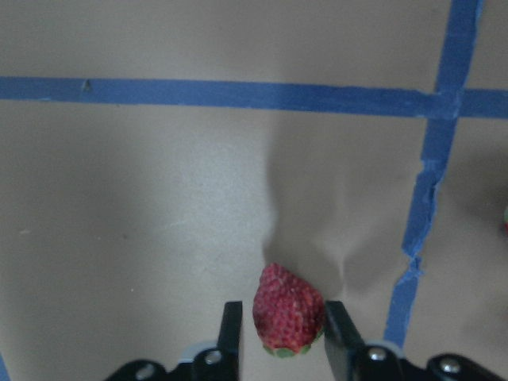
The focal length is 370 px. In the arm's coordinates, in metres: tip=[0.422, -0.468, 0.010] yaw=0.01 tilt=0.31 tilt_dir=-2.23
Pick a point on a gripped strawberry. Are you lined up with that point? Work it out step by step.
Gripped strawberry: pixel (288, 309)
Going straight down, the gripper lands at: (283, 324)
Error right in the image ≈ 0.003 m
Error up in the image ≈ 0.015 m
Image right, in the arm's axes = (cos(yaw), sin(yaw)) = (cos(0.01), sin(0.01)) = (1.000, 0.010)
Image up, in the arm's axes = (-sin(yaw), cos(yaw)) = (-0.010, 1.000)
Move = error right × image right + error up × image up = 0.003 × (1.000, 0.010) + 0.015 × (-0.010, 1.000) = (0.003, 0.015) m
New position = tip + move = (0.422, -0.468) + (0.003, 0.015) = (0.425, -0.453) m
Distance to move = √(0.003² + 0.015²) = 0.015 m
Lined up (within 0.02 m)? 0.015 < 0.02, so yes
